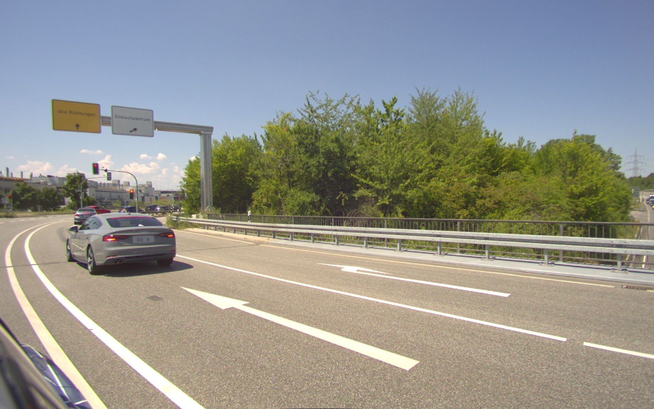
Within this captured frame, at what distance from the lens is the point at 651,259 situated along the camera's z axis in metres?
7.22

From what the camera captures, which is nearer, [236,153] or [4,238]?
[4,238]

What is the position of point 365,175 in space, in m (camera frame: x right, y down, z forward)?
(3.30, -2.07, 25.65)

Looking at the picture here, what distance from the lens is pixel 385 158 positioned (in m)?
20.2

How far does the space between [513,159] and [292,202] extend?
23.4m

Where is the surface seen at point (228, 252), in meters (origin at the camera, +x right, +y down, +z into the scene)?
(-3.09, 1.58, 11.21)

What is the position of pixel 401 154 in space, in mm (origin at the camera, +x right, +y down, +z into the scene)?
(4804, -2889, 20593)

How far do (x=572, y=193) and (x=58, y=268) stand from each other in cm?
3556

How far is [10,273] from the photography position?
746 centimetres

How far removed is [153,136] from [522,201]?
28.6 meters

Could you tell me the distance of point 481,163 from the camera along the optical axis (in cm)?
2643

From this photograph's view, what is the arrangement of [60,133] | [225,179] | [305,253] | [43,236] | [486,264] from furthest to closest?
[225,179]
[60,133]
[43,236]
[305,253]
[486,264]

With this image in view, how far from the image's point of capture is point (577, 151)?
3126 cm

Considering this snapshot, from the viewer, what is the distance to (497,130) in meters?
33.6

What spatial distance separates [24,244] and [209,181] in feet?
49.6

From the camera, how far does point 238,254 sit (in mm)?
10728

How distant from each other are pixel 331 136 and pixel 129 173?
31905 millimetres

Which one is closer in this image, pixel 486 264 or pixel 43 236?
pixel 486 264

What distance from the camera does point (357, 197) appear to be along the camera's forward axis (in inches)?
891

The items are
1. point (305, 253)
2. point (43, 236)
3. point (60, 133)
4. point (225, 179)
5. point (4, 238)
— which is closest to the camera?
point (305, 253)

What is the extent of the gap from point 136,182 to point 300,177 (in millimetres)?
25989

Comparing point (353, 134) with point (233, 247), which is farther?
point (353, 134)

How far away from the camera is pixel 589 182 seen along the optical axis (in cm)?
2846
